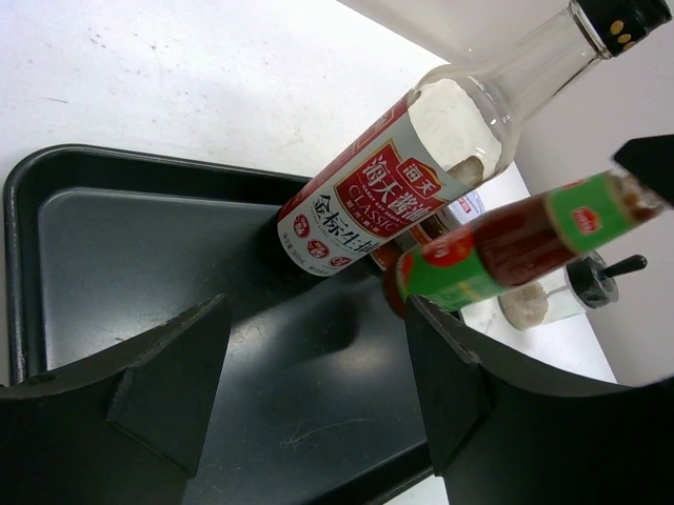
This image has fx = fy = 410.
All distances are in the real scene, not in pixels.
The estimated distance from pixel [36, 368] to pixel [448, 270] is 23 centimetres.
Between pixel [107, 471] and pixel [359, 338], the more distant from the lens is pixel [359, 338].
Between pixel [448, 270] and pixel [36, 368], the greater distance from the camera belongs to pixel [448, 270].
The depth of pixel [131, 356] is 9 centimetres.
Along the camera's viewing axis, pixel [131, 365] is 8 centimetres out.
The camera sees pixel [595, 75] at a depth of 70 centimetres.
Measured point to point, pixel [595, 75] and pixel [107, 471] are 87 centimetres apart.
